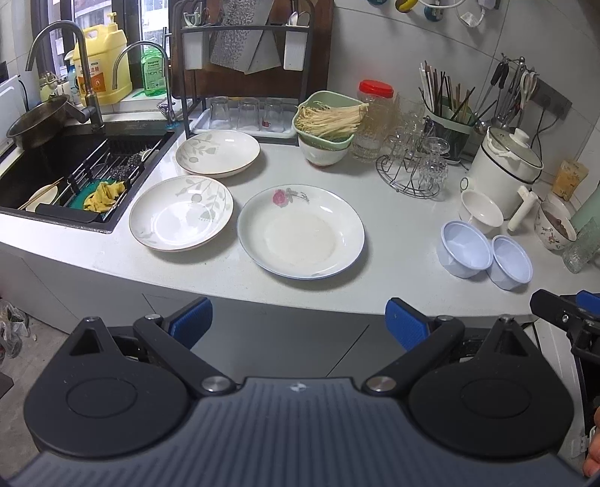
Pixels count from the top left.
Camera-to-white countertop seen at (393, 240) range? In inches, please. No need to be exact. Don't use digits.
nineteen inches

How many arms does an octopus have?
Eight

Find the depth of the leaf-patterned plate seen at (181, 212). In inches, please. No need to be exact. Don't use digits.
eighteen inches

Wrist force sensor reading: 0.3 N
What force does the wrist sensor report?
0.3 N

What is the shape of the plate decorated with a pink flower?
The plate is round.

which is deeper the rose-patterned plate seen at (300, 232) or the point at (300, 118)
the point at (300, 118)

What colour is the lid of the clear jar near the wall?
Red

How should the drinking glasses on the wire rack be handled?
They should be gripped gently and lifted slowly, as glass may break.

